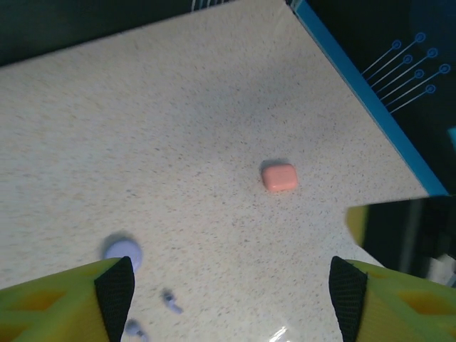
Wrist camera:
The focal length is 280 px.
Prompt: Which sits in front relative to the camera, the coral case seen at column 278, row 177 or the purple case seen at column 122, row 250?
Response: That's the purple case.

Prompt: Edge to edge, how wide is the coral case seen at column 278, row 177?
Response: 59 mm, roughly.

